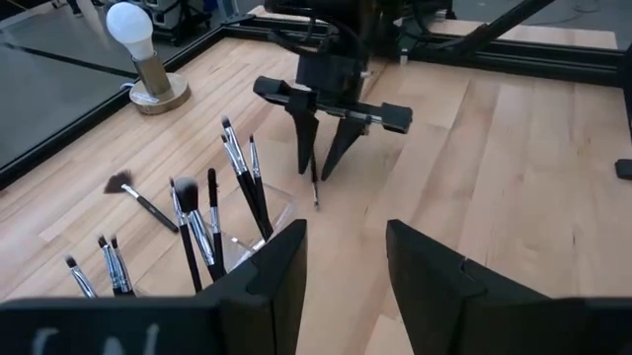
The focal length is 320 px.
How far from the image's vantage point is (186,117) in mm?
512

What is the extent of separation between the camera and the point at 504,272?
0.286 metres

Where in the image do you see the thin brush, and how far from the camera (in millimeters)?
[315, 187], 377 millimeters

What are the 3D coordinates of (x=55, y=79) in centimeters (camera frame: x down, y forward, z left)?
(-83.2, 260.5, 216.2)

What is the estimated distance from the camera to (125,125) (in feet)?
1.699

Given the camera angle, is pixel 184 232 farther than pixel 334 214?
No

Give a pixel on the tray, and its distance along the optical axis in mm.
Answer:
(283, 215), 357 mm

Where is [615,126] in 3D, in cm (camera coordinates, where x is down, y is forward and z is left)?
(-6.7, 39.7, -37.2)

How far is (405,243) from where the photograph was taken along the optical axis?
8.6cm

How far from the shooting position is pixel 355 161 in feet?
1.322

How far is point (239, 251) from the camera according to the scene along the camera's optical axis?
1.087 feet

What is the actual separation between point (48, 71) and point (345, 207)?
345.1 centimetres

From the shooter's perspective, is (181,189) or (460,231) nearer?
(181,189)

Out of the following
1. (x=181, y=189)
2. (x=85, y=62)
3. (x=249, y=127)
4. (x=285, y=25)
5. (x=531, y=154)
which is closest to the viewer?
(x=181, y=189)

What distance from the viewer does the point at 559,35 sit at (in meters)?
0.562

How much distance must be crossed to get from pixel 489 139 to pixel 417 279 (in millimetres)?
384

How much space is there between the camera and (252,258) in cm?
7.6

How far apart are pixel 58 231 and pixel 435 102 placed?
52.2 cm

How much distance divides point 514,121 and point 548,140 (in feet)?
0.155
